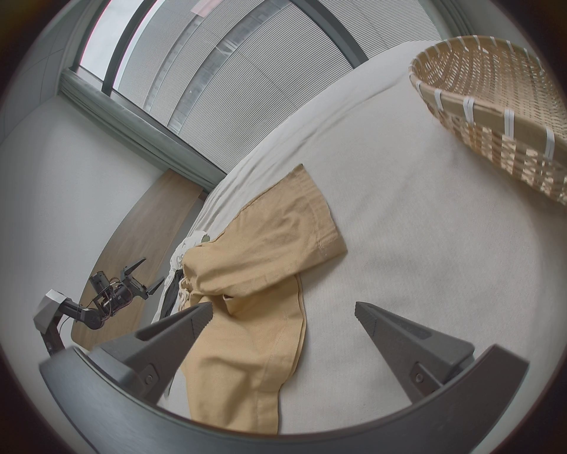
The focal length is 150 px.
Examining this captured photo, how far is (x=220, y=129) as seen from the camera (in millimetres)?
1001

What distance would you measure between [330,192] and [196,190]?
140.0cm

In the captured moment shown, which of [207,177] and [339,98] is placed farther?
[207,177]

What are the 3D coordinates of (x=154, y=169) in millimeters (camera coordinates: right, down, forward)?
(-1187, -533, 1101)

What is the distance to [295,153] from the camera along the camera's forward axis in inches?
14.27

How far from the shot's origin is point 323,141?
296 millimetres

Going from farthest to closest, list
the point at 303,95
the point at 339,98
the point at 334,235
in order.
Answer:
1. the point at 303,95
2. the point at 339,98
3. the point at 334,235

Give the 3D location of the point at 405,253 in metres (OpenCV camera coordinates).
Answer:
(0.096, 0.020, 0.098)

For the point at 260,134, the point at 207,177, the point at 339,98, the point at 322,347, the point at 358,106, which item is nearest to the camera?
the point at 322,347

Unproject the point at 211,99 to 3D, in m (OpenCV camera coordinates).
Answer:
(-0.512, -0.921, 0.835)

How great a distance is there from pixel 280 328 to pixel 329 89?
3.009 feet

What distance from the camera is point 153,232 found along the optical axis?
873 millimetres

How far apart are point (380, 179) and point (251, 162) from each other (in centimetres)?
71.6

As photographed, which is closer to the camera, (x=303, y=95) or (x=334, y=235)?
(x=334, y=235)

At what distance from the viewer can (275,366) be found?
0.105 metres

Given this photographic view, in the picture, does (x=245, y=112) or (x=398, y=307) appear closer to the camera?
(x=398, y=307)

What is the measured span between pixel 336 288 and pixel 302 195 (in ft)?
0.520

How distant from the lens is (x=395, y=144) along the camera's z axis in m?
0.154

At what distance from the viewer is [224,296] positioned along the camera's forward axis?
18.9cm

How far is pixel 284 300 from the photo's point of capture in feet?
0.512

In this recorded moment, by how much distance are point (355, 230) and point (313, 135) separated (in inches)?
12.41

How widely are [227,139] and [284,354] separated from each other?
1.313 m

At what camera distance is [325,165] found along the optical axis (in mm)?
242
